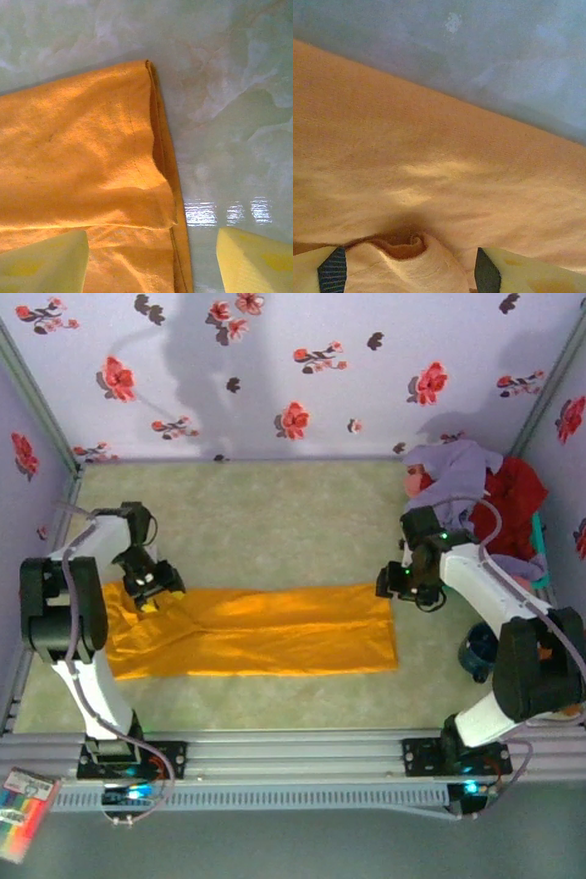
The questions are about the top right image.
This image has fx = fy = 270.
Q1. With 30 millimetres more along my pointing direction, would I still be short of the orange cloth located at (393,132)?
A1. No

